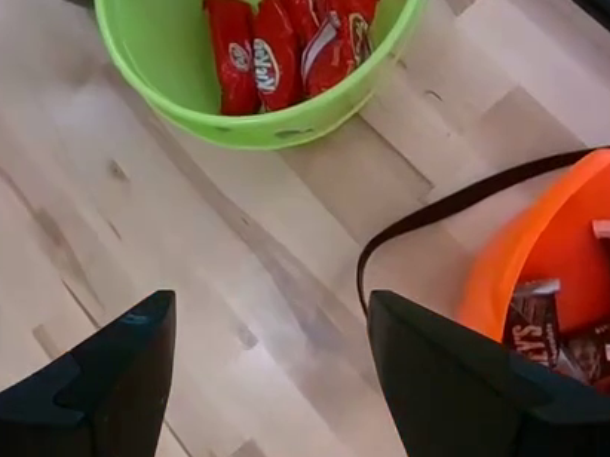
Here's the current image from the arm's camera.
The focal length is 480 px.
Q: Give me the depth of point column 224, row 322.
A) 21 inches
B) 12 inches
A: B
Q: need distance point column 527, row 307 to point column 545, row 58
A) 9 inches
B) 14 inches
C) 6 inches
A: C
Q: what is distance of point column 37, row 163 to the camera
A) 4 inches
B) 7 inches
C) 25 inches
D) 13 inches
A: D
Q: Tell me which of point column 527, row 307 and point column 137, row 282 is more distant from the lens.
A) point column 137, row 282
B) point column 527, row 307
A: A
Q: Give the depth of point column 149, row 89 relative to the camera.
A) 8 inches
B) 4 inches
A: A
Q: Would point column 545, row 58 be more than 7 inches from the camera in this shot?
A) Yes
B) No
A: A
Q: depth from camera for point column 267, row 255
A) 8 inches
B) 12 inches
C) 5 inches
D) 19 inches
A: B
